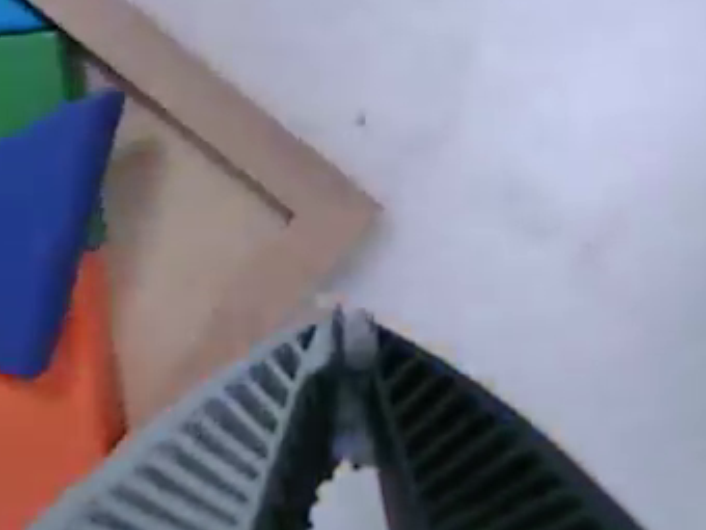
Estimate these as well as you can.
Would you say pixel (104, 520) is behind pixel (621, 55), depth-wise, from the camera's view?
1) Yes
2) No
2) No
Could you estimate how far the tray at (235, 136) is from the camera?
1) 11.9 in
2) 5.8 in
2) 5.8 in
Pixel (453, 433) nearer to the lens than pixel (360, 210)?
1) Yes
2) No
1) Yes
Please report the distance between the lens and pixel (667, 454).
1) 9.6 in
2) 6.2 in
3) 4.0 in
2) 6.2 in
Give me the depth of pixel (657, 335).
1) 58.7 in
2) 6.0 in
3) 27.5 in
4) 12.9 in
2) 6.0 in
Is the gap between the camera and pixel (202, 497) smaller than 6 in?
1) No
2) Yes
2) Yes
